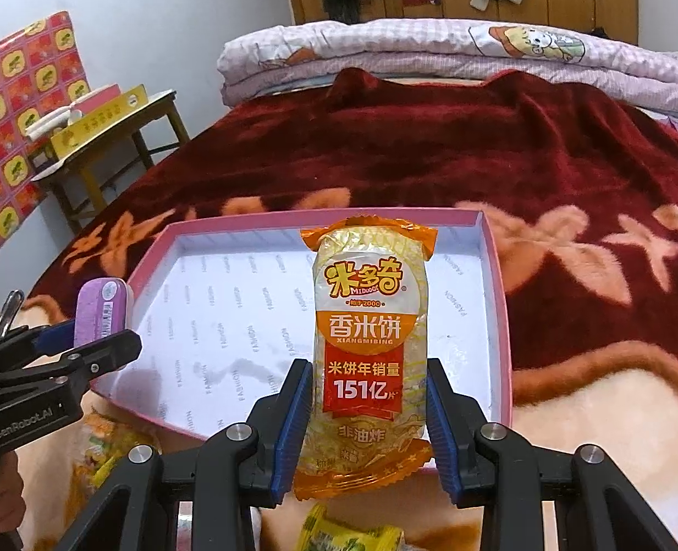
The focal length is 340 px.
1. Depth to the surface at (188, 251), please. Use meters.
0.306 meters
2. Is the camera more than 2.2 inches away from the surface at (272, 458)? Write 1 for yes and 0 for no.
1
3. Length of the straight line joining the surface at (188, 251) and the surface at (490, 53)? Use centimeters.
86.7 centimeters
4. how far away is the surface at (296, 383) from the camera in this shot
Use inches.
3.8 inches
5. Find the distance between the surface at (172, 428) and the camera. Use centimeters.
15.6 centimeters
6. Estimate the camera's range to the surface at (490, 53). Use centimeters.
68.7 centimeters
